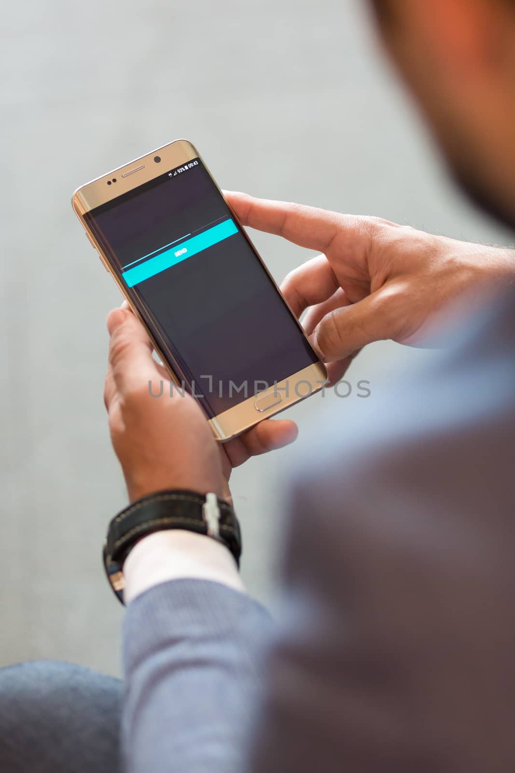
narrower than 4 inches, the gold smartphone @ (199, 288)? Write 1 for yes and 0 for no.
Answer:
1
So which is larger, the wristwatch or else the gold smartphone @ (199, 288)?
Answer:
the gold smartphone
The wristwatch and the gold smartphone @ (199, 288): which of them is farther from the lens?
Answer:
the gold smartphone
